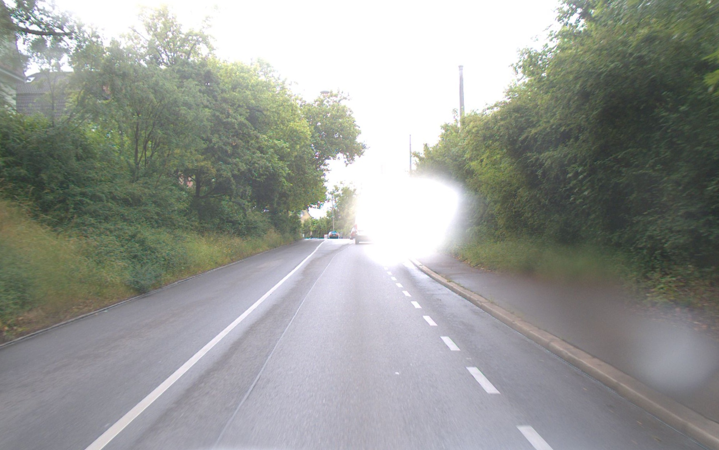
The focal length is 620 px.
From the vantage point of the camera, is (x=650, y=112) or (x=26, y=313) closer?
(x=650, y=112)

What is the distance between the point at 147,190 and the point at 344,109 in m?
44.6

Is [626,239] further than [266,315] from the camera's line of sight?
Yes

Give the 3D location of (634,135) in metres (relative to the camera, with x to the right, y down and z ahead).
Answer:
(4.66, -1.45, 10.54)

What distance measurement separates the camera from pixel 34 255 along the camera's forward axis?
38.8ft

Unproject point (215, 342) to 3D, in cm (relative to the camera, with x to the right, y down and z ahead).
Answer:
(-195, 151, 847)

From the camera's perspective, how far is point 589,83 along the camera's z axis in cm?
1014

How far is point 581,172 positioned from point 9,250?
11.0m

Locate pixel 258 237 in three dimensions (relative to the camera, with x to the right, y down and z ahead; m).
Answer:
(-6.60, 0.80, 41.04)

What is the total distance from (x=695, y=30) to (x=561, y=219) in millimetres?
9032

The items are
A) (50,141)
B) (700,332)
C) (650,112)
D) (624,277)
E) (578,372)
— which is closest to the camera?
(578,372)

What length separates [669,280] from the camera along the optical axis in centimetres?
1032

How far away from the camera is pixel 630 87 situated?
31.8 ft

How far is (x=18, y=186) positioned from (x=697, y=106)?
632 inches

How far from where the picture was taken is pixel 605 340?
7518mm

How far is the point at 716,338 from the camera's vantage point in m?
7.21

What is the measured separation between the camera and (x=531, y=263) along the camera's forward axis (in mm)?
15247

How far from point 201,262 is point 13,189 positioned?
25.3ft

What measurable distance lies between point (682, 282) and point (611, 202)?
3092 millimetres

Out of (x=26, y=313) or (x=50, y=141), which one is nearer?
(x=26, y=313)

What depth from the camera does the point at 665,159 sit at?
9.64 metres

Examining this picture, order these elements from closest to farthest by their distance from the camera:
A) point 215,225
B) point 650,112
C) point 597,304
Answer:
point 650,112
point 597,304
point 215,225

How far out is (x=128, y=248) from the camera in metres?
17.3
